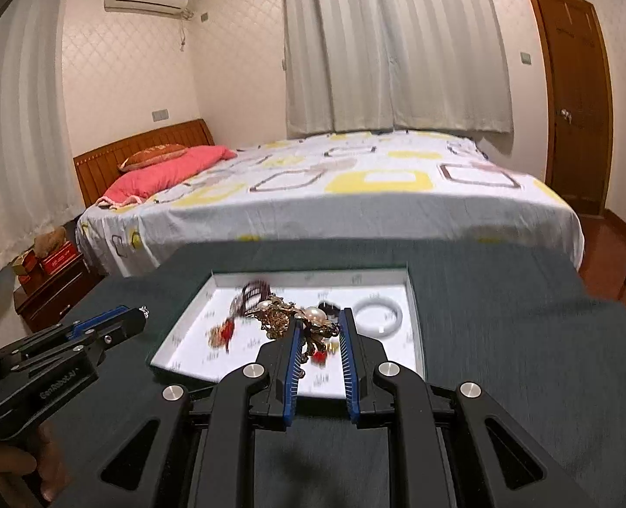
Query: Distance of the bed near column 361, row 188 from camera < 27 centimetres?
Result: nope
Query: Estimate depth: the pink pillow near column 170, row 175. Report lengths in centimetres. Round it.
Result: 125
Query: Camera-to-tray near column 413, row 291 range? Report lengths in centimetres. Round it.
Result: 32
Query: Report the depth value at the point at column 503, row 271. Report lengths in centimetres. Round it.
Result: 38
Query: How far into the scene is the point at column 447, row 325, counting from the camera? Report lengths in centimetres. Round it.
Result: 30
